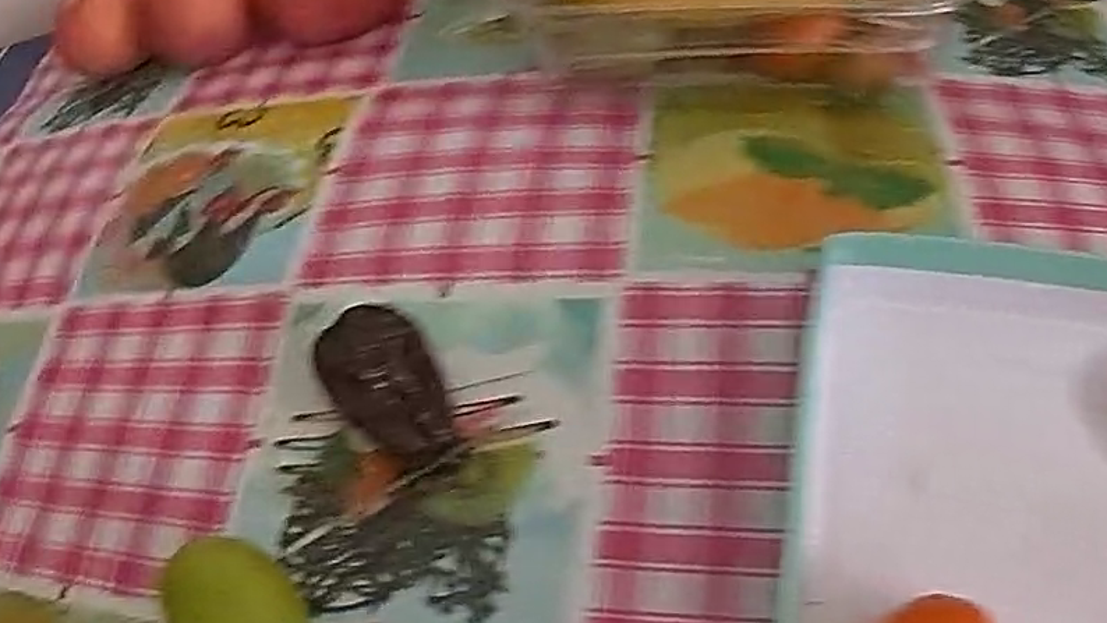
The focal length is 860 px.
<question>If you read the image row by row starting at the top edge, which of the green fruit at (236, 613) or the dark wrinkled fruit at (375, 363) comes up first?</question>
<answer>the dark wrinkled fruit</answer>
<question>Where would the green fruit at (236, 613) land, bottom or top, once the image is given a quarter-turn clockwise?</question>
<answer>top</answer>
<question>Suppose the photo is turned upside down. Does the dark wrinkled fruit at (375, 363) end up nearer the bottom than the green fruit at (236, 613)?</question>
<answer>yes</answer>
